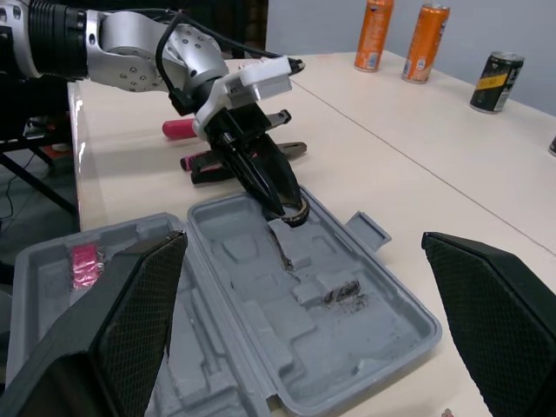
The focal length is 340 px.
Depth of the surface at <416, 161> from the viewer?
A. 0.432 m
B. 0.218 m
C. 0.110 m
A.
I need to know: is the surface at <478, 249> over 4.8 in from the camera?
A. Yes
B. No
B.
